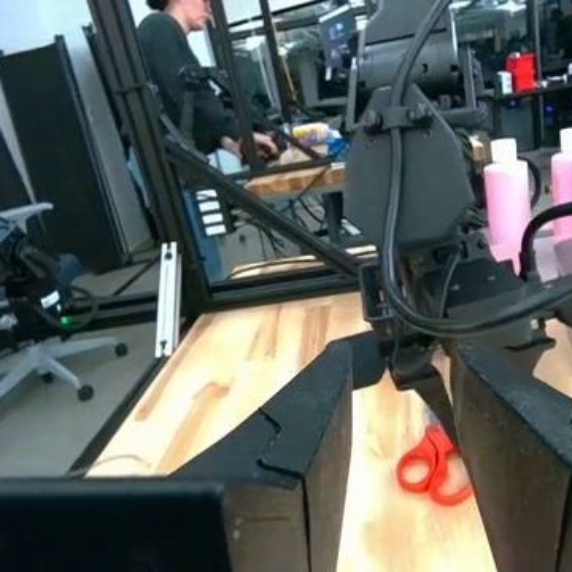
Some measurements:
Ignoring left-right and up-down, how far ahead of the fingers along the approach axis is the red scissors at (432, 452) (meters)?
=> 0.219 m.
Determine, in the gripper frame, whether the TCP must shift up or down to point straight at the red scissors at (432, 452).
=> Down.
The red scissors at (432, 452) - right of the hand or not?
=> Yes.
